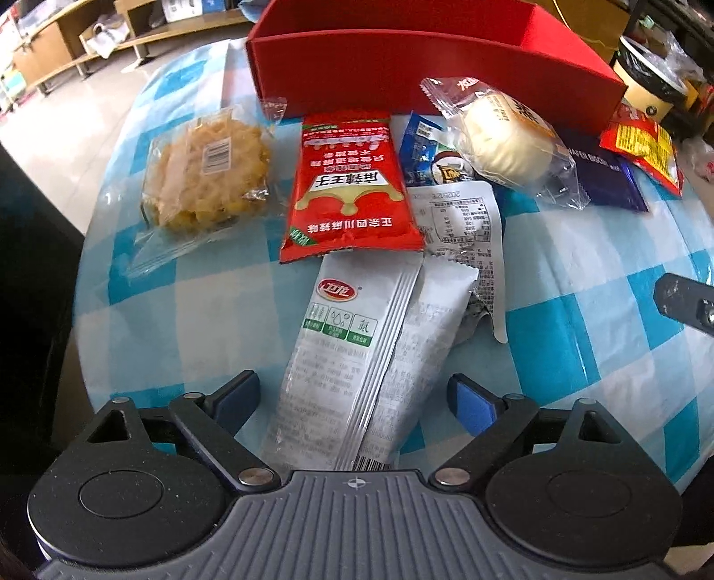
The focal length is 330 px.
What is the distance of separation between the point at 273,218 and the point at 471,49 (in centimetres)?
16.5

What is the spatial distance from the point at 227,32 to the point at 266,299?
1173mm

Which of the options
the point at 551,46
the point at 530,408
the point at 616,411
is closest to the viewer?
the point at 530,408

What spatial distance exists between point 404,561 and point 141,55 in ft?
4.473

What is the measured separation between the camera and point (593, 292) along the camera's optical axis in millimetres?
166

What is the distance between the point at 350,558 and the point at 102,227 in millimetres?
255

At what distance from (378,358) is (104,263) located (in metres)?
0.191

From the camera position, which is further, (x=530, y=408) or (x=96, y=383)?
(x=96, y=383)

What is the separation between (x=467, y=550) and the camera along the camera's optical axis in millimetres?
40

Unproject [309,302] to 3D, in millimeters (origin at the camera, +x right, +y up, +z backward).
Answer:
(-21, -1, -151)

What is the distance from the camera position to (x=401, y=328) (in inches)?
5.39

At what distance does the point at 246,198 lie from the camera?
16.1 cm

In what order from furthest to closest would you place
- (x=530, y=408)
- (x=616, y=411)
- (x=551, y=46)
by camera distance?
(x=551, y=46), (x=616, y=411), (x=530, y=408)

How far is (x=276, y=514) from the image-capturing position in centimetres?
4.9

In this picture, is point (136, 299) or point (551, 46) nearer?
point (136, 299)

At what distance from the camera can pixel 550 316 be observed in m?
0.162

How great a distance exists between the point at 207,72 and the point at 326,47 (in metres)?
0.169

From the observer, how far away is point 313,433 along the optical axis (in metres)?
0.128

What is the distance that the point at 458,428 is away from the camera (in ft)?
0.472

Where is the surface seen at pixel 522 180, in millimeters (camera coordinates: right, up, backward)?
(94, 69, -164)

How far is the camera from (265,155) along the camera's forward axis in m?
0.171

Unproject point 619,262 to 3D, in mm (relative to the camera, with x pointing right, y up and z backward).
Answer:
(178, 26, -173)

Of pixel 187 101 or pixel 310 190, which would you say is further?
pixel 187 101
